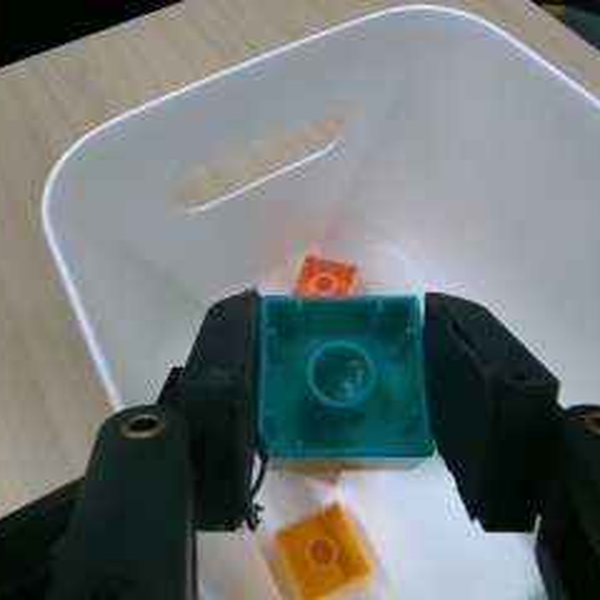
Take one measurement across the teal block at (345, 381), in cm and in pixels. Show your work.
Real size ≈ 2.8 cm
Edge pixels: (345, 296), (345, 458)
Size in pixels = 458 - 296 = 162 px
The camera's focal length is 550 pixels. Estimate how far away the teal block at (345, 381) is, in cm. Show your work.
Depth = focal length · real size / size in pixels = 550 · 2.8 / 162 = 9.5 cm
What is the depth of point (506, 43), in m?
0.201
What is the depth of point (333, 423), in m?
0.094
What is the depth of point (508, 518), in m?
0.076
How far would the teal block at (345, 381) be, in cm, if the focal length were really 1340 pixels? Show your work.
Depth = focal length · real size / size in pixels = 1340 · 2.8 / 162 = 23.2 cm
